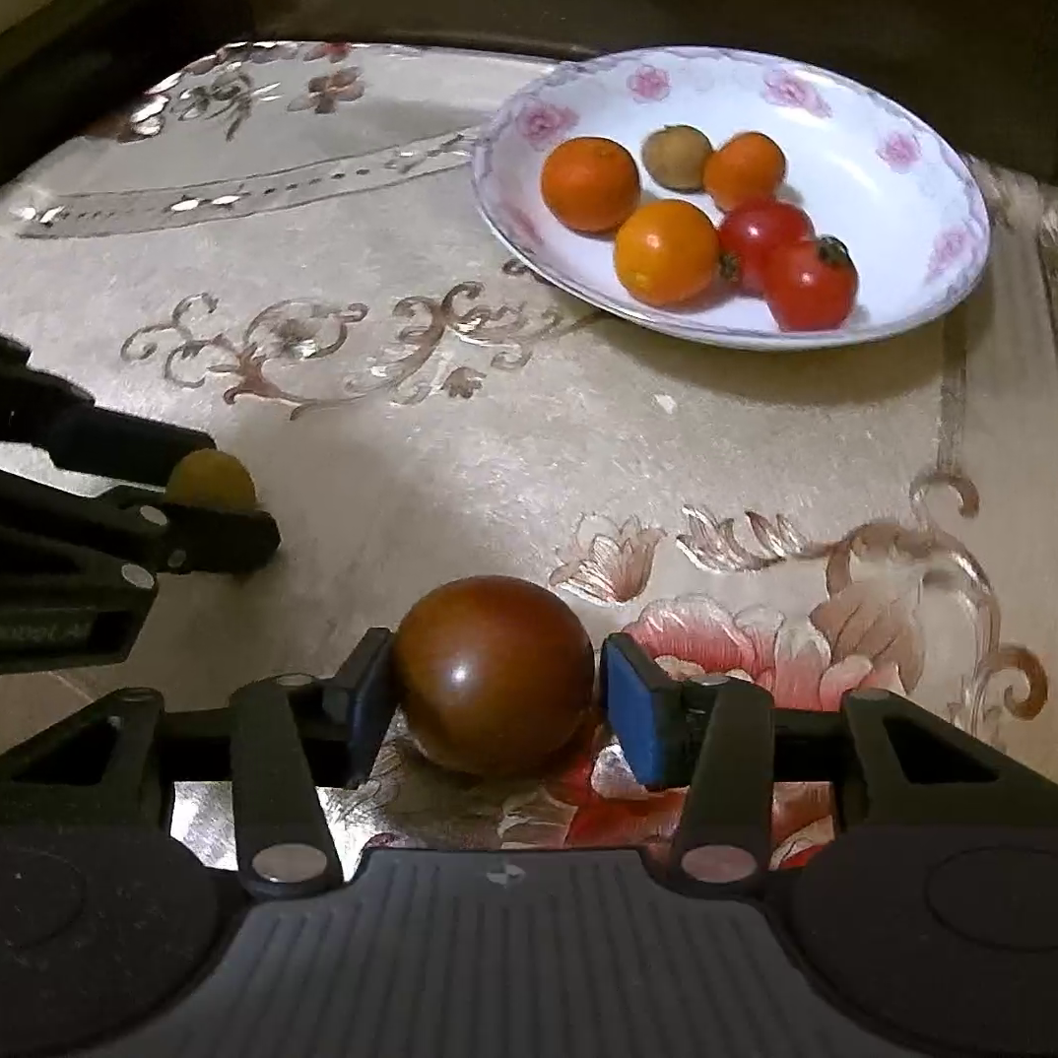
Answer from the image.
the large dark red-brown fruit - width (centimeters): 3.5
